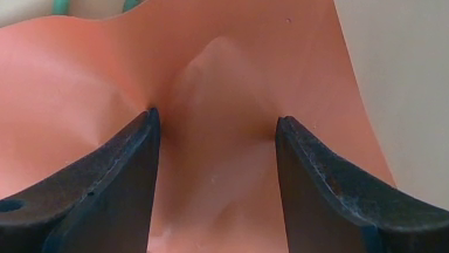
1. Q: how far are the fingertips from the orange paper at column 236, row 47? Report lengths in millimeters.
About 26 mm straight-line.
